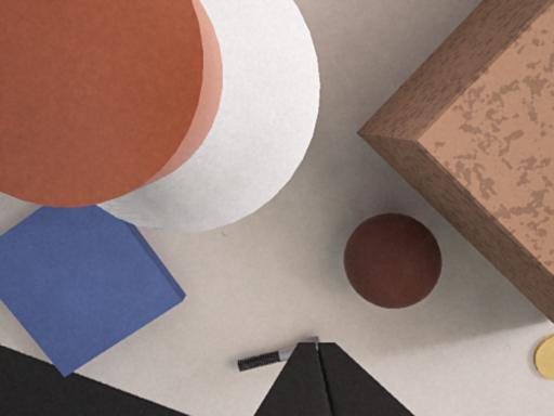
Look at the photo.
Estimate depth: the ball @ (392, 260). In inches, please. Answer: Roughly 6.5 in.
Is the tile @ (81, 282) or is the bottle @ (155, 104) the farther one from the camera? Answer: The tile.
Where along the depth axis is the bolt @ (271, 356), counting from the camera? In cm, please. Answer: Roughly 20.9 cm.
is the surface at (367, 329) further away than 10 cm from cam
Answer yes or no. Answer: Yes.
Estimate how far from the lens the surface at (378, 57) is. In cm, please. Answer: Roughly 18.7 cm.
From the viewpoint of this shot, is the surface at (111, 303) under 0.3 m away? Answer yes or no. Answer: Yes.
